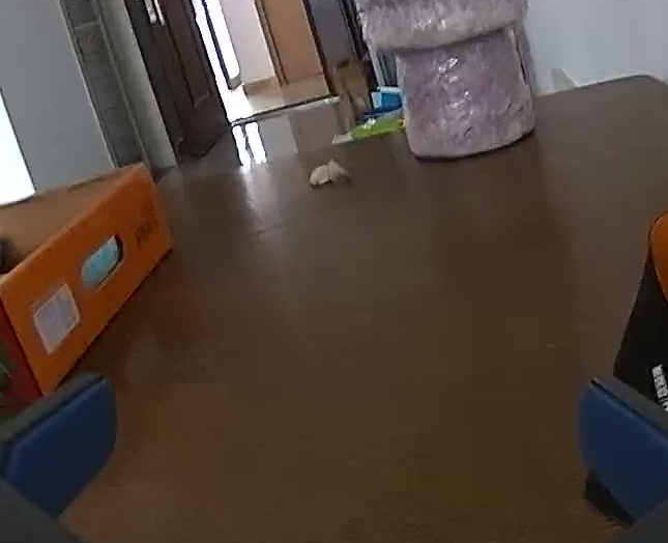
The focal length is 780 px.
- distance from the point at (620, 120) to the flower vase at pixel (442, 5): 17.3 cm
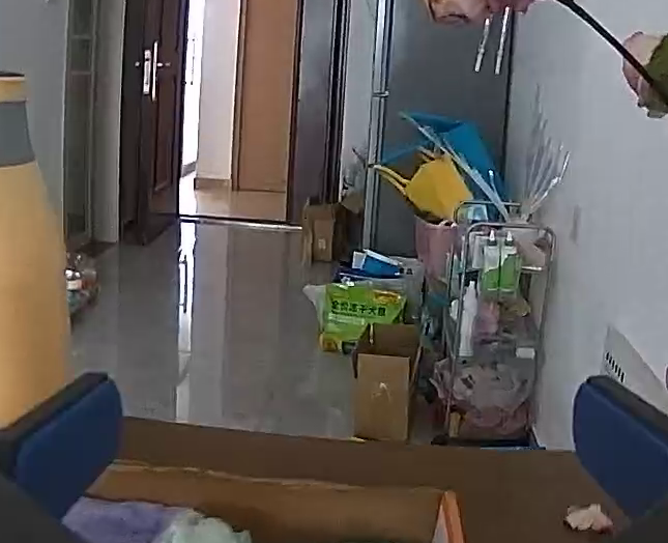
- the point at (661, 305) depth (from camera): 130.6 cm
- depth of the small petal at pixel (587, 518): 55.8 cm
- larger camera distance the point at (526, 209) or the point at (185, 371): The point at (185, 371)
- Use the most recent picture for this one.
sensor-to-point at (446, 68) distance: 300.6 cm
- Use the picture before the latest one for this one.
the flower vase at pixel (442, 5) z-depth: 55.1 cm
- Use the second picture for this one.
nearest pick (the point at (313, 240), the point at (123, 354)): The point at (123, 354)
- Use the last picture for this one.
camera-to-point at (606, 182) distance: 169.0 cm
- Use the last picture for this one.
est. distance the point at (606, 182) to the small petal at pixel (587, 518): 127.2 cm
